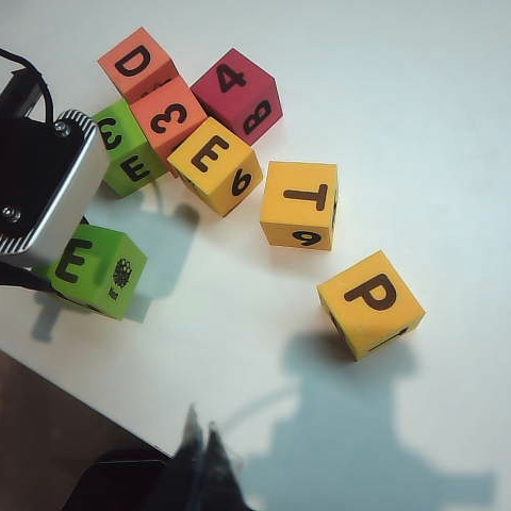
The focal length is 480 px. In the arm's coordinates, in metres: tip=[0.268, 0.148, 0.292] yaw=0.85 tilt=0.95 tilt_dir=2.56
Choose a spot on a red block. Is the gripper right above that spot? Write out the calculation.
Red block: at (236, 91)
Going straight down, the gripper lands at: (313, 450)
Gap right in the image ≈ -0.048 m
Gap up in the image ≈ 0.265 m
Image right, in the arm's axes = (cos(yaw), sin(yaw)) = (cos(0.85), sin(0.85)) = (0.660, 0.751)
Image up, in the arm's axes = (-sin(yaw), cos(yaw)) = (-0.751, 0.660)
Move = gap right × image right + gap up × image up = -0.048 × (0.660, 0.751) + 0.265 × (-0.751, 0.660) = (-0.231, 0.139) m
Target = tip + move = (0.268, 0.148) + (-0.231, 0.139) = (0.037, 0.287) m
Length of the move = √((-0.231)² + 0.139²) = 0.270 m
Lined up (within 0.02 m)? 0.270 ≥ 0.02, so no
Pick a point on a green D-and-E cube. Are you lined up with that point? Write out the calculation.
Green D-and-E cube: at (134, 165)
Going straight down, the gripper lands at: (313, 450)
Gap right in the image ≈ -0.140 m
Gap up in the image ≈ 0.218 m
Image right, in the arm's axes = (cos(yaw), sin(yaw)) = (cos(0.85), sin(0.85)) = (0.660, 0.751)
Image up, in the arm's axes = (-sin(yaw), cos(yaw)) = (-0.751, 0.660)
Move = gap right × image right + gap up × image up = -0.140 × (0.660, 0.751) + 0.218 × (-0.751, 0.660) = (-0.256, 0.039) m
Target = tip + move = (0.268, 0.148) + (-0.256, 0.039) = (0.012, 0.187) m
Length of the move = √((-0.256)² + 0.039²) = 0.259 m
Lined up (within 0.02 m)? 0.259 ≥ 0.02, so no
